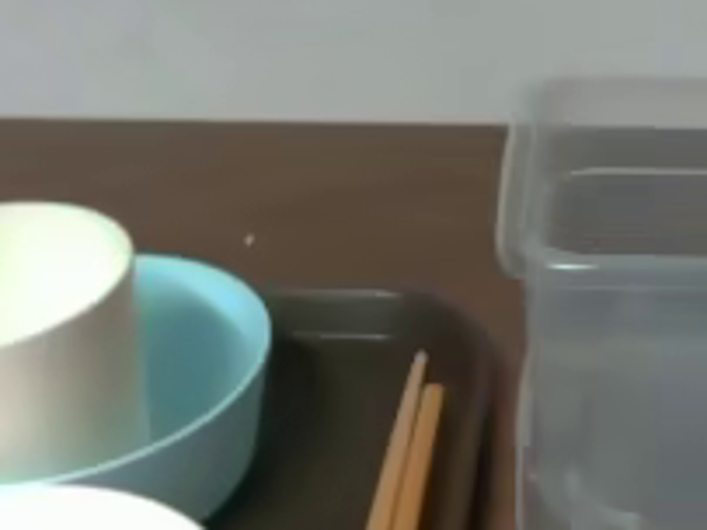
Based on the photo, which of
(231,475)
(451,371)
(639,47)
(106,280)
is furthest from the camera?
(639,47)

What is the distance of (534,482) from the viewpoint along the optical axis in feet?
1.17

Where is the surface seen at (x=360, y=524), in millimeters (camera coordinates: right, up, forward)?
(3, -80, 356)

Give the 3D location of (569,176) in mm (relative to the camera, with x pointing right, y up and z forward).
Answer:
(71, 29, 368)

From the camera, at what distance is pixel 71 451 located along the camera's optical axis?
32.6 cm

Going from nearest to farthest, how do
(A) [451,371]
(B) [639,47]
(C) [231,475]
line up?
(C) [231,475]
(A) [451,371]
(B) [639,47]

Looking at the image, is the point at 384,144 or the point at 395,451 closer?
the point at 395,451

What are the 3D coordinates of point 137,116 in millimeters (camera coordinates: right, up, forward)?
(-111, 80, 663)

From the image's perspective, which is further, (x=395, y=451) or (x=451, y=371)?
(x=451, y=371)

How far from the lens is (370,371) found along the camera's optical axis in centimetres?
42.8

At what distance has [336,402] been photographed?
0.41 metres

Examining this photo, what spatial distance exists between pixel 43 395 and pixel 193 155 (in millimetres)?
311

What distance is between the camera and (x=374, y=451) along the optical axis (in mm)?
387

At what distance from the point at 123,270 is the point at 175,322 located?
8.2 cm

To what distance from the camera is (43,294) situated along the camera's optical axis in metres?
0.35

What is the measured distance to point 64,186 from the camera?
0.59 metres

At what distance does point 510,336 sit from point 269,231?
139mm

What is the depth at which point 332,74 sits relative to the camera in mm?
628

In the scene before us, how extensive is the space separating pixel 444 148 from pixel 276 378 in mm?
213

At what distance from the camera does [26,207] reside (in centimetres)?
35.1

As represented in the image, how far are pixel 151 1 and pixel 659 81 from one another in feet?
1.05

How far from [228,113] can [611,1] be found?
217 millimetres

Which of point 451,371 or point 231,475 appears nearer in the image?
point 231,475
